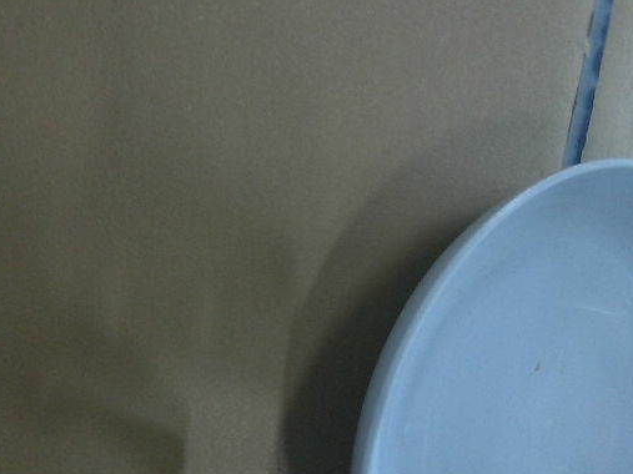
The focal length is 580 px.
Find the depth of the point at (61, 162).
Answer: About 13.8 cm.
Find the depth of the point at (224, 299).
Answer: About 16.0 cm.
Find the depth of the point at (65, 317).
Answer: About 14.2 cm.
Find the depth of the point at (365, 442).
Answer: About 15.5 cm.
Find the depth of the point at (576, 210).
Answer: About 20.3 cm.
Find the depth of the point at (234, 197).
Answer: About 15.8 cm.
